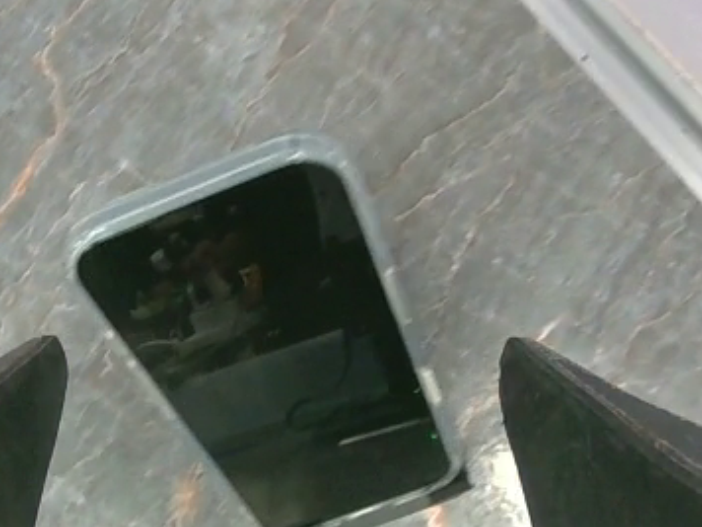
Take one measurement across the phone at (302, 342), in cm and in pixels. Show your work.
Physical span ~ 7.0 cm
Opposite edges: (164, 397), (401, 303)
Span in the image = sqrt((401 - 164)**2 + (397 - 303)**2) = 255 px
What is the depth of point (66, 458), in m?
0.37
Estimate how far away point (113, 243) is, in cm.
18.0
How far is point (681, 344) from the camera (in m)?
0.33
